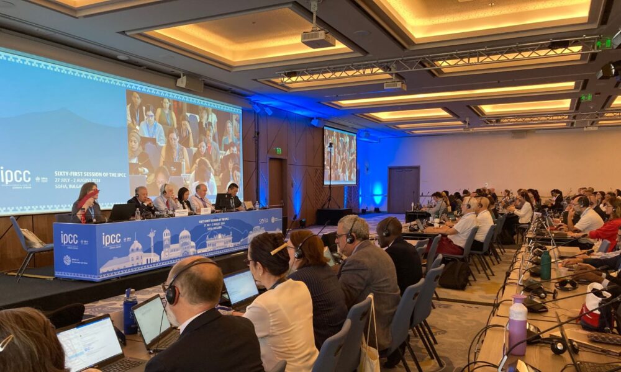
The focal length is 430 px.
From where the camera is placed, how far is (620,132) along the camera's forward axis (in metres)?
15.9

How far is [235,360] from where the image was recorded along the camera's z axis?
4.71ft

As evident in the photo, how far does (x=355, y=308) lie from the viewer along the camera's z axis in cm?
221

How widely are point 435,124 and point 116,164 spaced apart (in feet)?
37.4

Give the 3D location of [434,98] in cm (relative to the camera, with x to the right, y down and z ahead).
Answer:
(314, -223, 1087)

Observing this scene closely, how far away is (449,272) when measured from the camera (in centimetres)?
624

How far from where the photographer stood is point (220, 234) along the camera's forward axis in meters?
7.17

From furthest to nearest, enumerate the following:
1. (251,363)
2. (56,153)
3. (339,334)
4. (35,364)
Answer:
(56,153), (339,334), (251,363), (35,364)

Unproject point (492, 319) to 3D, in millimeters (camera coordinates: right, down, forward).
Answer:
(1024, 752, 2406)

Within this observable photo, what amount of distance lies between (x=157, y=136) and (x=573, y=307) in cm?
742

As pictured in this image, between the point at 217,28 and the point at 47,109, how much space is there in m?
2.84

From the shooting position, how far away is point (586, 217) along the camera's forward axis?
6699mm

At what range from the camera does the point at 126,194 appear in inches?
299

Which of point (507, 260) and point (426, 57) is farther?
point (507, 260)

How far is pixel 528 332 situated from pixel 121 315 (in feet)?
6.84

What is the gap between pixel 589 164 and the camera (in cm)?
1619

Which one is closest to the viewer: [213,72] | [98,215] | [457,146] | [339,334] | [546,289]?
[339,334]

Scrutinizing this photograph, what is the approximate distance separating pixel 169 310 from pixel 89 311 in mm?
3753

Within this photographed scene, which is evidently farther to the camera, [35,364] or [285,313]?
[285,313]

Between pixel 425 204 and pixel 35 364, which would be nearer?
pixel 35 364

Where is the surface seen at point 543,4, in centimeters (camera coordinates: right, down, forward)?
(328, -256, 604)

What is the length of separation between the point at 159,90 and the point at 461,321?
6.72 m

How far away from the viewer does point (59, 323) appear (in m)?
1.83
